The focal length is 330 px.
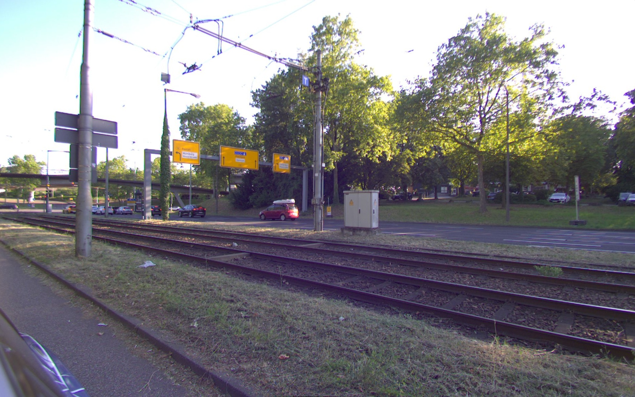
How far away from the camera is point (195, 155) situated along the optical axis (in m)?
29.9

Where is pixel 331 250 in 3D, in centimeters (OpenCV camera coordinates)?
(58, 154, 981)

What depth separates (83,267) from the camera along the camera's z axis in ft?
22.0

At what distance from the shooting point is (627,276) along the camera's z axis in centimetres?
662

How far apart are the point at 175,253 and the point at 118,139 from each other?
344 cm

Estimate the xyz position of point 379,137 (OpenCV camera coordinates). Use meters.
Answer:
(7.67, -6.62, 37.55)

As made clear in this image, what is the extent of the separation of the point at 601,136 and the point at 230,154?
29595 millimetres

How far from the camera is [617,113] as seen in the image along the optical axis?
36.1m

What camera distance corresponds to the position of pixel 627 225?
20477 mm

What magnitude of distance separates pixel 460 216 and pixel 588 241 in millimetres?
15984

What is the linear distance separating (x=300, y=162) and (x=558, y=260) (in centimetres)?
3772

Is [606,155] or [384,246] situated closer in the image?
[384,246]

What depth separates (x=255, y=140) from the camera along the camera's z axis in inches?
2153

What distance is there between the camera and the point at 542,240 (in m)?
13.8

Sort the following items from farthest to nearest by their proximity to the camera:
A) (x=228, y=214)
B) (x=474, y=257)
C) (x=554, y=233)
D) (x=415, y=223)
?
(x=228, y=214) → (x=415, y=223) → (x=554, y=233) → (x=474, y=257)

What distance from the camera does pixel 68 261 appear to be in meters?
7.77

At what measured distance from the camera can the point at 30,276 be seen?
6.72 m

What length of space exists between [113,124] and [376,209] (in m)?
9.25

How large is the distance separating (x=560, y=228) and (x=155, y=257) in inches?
941

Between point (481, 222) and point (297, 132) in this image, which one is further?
point (297, 132)

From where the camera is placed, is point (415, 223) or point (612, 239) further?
point (415, 223)

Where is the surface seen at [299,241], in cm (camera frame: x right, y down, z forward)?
(-50, 166, 1287)

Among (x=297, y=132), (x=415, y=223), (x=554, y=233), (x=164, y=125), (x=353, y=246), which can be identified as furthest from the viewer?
(x=297, y=132)
